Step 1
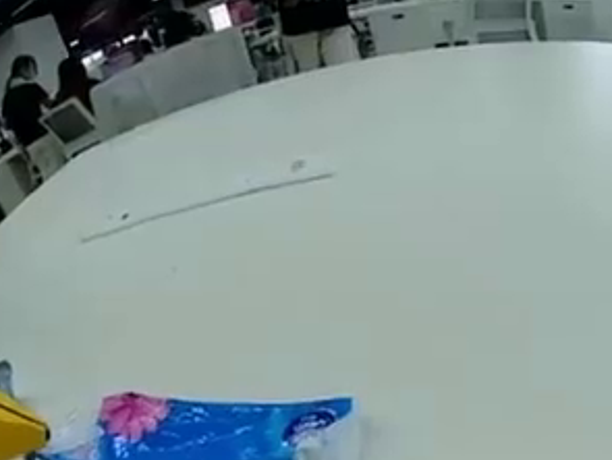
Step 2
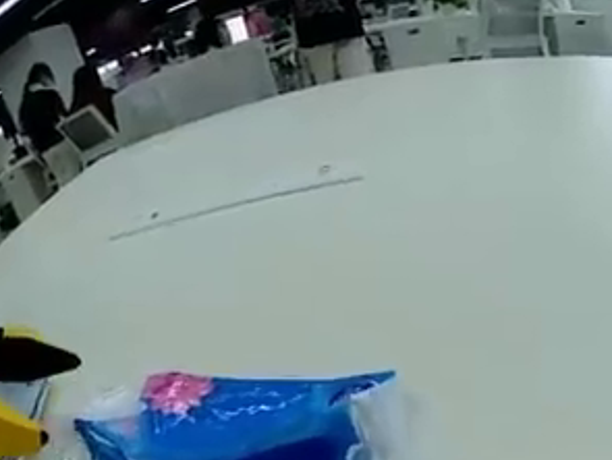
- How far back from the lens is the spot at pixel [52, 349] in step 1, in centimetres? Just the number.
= 27.9
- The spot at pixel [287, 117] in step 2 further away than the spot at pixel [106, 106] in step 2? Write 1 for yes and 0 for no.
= 0
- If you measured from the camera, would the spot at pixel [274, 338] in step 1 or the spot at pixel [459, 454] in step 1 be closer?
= spot at pixel [459, 454] in step 1
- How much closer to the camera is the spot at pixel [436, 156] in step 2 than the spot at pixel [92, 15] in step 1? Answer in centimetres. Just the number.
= 258.4
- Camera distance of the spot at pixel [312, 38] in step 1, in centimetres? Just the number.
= 257.7
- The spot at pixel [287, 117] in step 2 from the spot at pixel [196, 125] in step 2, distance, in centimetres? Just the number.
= 32.6
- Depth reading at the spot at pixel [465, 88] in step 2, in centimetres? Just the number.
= 63.3
